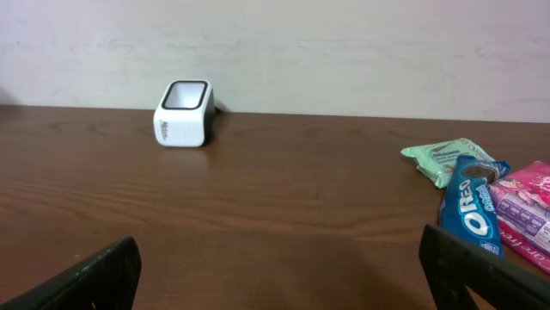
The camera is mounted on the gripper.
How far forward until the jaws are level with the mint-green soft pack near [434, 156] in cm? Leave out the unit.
30.0

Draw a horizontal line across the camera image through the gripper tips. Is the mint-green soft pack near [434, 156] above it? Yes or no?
yes

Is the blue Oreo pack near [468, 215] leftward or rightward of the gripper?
right

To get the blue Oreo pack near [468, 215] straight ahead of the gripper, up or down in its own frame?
down

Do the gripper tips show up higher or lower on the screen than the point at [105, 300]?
higher

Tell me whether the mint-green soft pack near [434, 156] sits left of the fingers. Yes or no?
no

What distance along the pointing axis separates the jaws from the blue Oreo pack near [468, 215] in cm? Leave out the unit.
17.6

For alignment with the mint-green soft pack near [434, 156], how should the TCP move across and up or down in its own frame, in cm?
right: 23.6 and down: 10.1

